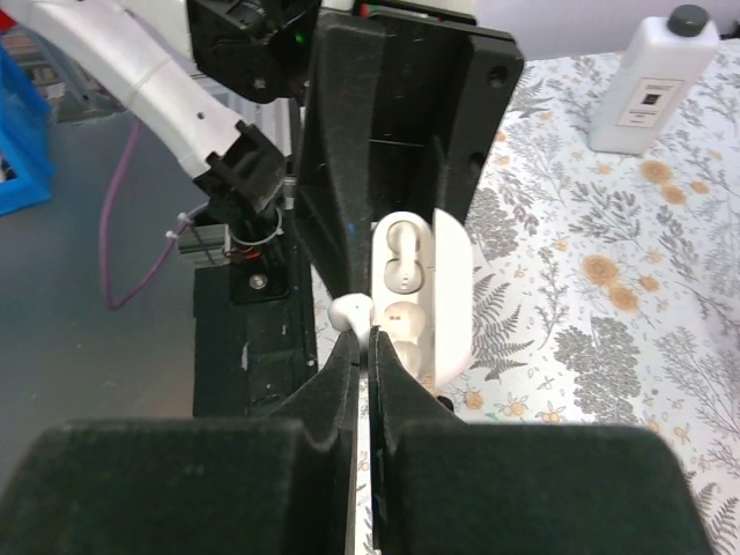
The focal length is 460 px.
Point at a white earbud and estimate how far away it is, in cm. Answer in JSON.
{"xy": [350, 312], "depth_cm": 14.6}
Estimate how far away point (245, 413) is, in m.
0.462
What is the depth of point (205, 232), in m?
0.571
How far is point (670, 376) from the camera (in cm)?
46.7
